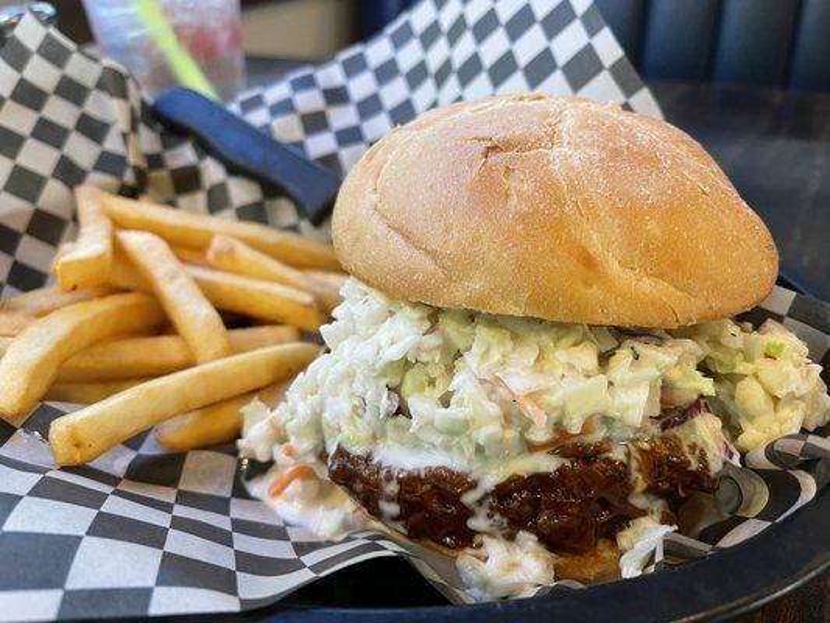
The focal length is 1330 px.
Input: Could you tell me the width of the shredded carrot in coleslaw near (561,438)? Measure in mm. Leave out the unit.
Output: 3
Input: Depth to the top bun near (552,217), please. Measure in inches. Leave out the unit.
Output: 12.6
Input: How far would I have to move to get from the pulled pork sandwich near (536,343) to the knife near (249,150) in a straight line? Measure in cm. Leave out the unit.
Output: 18.3
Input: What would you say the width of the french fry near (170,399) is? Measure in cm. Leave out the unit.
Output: 1.1
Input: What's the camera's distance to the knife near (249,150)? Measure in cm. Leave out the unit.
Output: 47.3
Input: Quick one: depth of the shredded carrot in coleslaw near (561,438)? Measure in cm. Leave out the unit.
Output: 32.4
